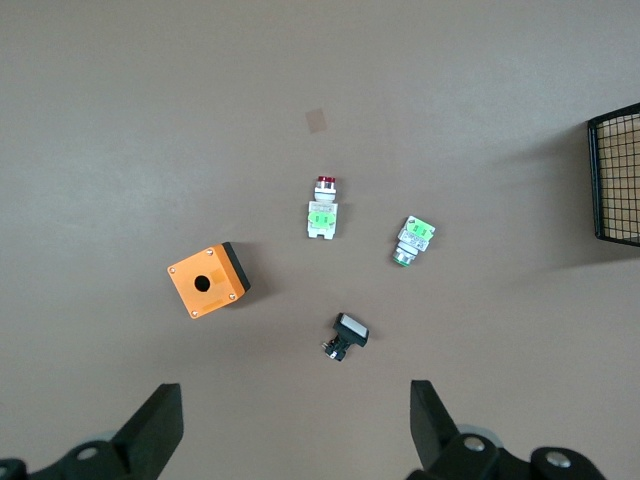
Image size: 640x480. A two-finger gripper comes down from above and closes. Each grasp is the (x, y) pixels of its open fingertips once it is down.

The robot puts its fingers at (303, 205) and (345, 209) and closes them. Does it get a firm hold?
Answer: Yes

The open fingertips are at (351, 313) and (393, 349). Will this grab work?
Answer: No

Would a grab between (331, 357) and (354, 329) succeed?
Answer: No

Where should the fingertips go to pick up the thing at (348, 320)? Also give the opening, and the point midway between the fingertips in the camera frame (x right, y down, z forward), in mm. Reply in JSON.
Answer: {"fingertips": [[343, 341], [359, 314]], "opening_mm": 47, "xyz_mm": [40, 119, 553]}

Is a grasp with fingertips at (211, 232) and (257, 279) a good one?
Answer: No

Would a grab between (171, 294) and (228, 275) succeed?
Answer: No

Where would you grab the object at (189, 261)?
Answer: [[189, 252], [220, 309]]

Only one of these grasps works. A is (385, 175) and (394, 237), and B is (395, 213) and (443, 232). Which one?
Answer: B

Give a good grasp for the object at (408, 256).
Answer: [[390, 230], [428, 251]]

